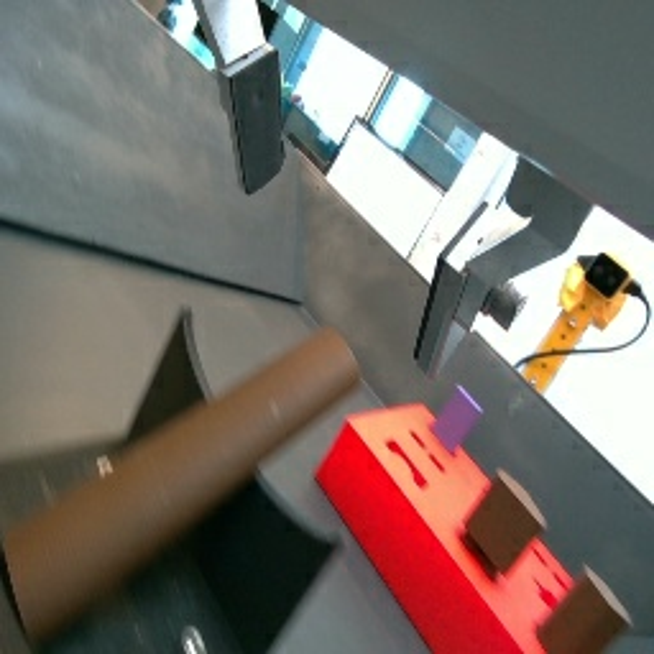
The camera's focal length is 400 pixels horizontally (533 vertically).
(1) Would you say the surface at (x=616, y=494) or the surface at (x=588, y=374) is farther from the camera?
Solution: the surface at (x=588, y=374)
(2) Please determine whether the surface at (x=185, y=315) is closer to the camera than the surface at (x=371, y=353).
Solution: yes
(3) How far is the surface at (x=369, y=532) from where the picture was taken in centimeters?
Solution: 30.9 centimeters
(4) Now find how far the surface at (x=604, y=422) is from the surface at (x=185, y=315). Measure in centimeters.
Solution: 133.4 centimeters
